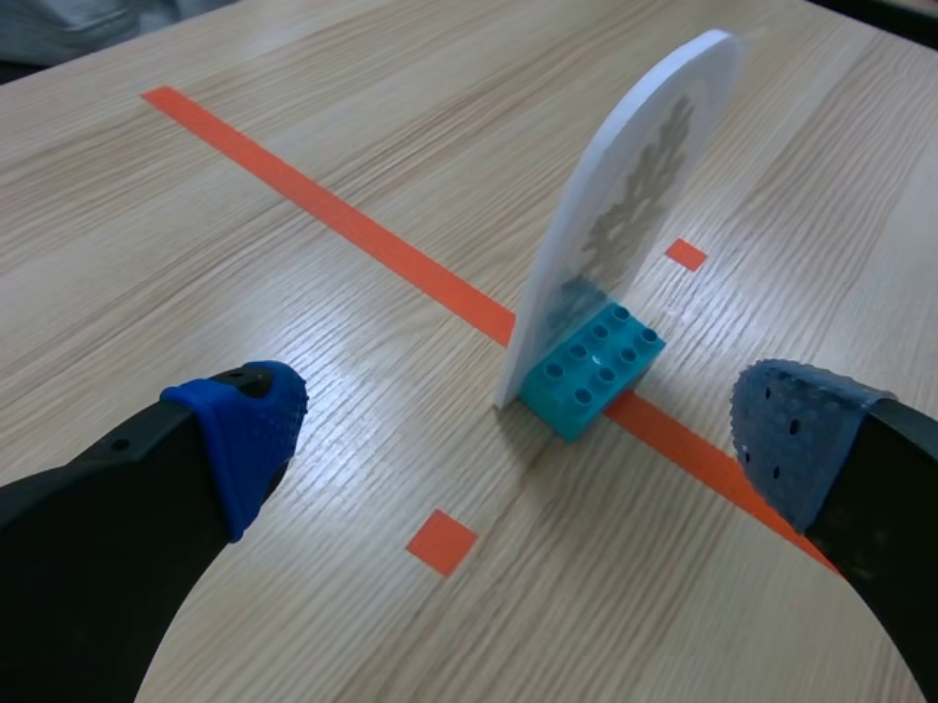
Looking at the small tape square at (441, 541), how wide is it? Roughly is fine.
0.02 m

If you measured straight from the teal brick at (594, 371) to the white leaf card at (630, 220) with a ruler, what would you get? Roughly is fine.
0.07 m

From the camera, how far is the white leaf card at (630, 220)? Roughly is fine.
0.20 m

